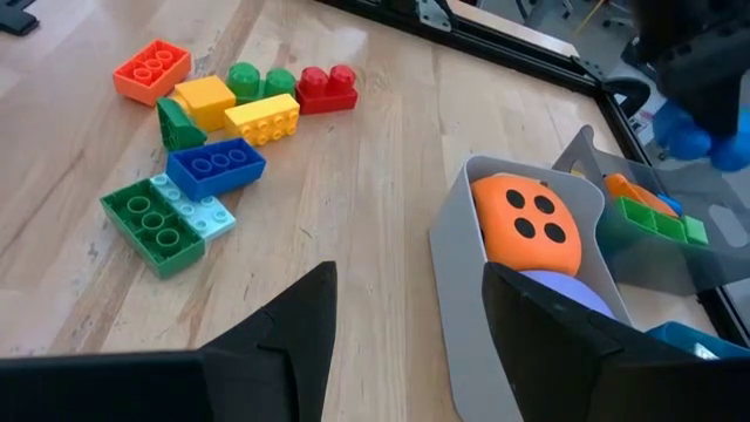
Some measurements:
- Gripper needs clearance from the blue brick at pixel (215, 168). Right or left?
A) right
B) left
- A) right
- Is the green brick at pixel (170, 246) left or right of the fingertips from this viewpoint?
A) left
B) right
- A) left
- Quick check: if the gripper pushes 10 inches straight ahead, do the fingertips stop short of the blue brick at pixel (215, 168)?
A) Yes
B) No
- B) No
